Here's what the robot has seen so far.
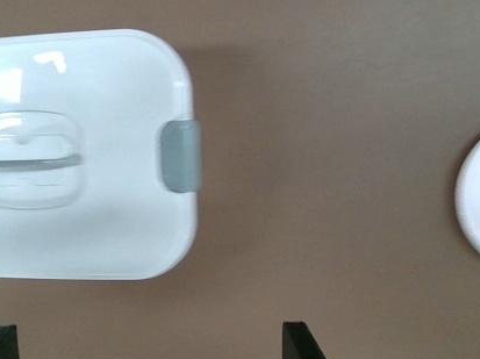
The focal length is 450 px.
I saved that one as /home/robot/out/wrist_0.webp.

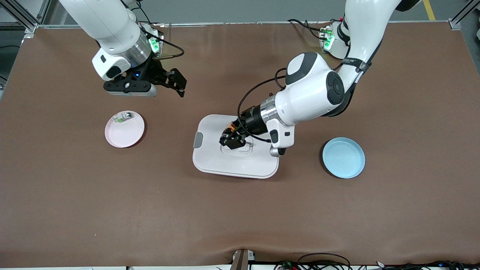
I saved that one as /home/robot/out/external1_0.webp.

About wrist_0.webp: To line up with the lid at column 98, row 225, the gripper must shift left.
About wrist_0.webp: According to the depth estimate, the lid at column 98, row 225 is 443 millimetres from the camera.
